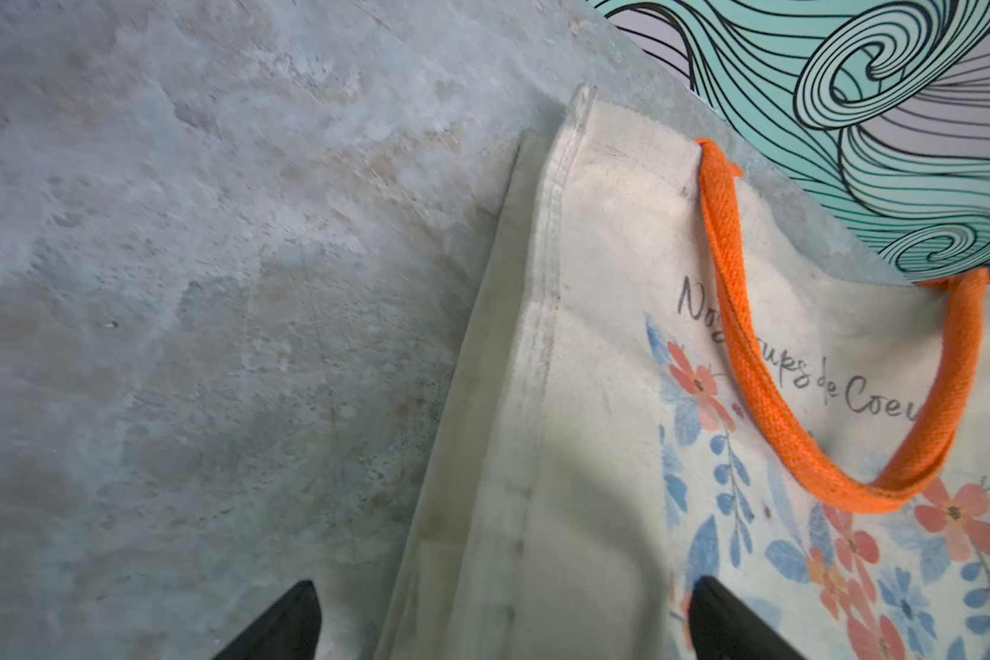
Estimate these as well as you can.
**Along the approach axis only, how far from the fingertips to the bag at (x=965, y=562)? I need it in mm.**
Around 79 mm to go.

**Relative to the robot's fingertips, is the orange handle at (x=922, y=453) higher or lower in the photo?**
In the photo, the orange handle at (x=922, y=453) appears higher than the robot's fingertips.

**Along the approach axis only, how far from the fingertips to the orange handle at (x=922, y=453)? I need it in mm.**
Around 89 mm to go.

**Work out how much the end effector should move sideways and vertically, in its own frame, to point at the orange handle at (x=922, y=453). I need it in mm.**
Go 200 mm right and 35 mm down.

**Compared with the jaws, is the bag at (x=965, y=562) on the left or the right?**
Right, as far as I can tell.

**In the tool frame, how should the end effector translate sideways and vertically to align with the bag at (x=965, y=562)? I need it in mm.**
Shift 241 mm right and 94 mm down.

